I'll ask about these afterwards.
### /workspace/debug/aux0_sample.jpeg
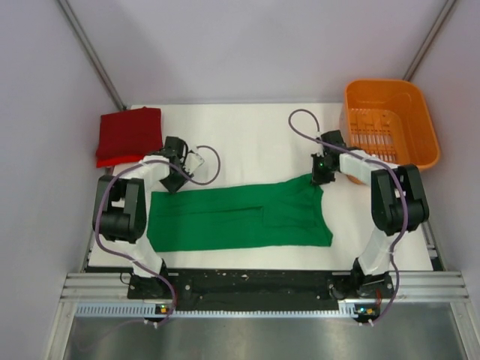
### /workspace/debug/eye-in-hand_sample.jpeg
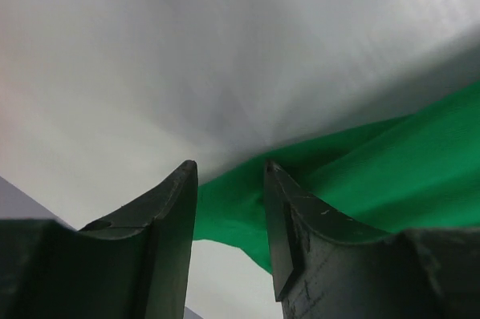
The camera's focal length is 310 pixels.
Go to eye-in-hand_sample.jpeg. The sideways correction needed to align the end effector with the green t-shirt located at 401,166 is 0.066 meters to the right.
